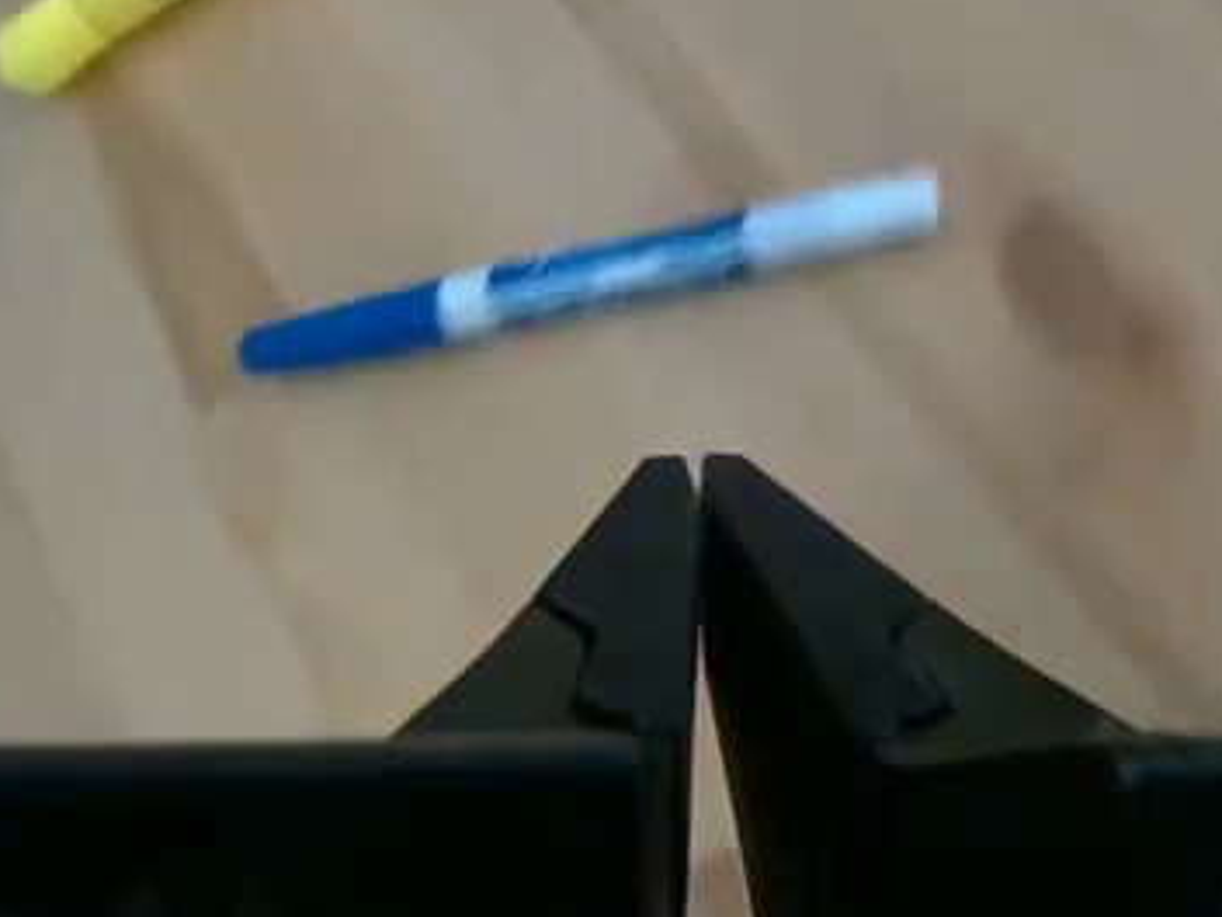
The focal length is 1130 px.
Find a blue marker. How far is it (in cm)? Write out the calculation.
Location: (584, 276)
Edges: (239, 360), (939, 197)
Span in pixels = √((939 - 239)² + (360 - 197)²) = 719 px
Real span ≈ 13.7 cm
Depth = focal length × real span / span in pixels = 1130 × 13.7 / 719 = 21.5 cm
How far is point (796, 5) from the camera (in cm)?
20.2
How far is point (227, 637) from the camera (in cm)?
22.8
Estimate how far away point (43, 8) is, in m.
0.251
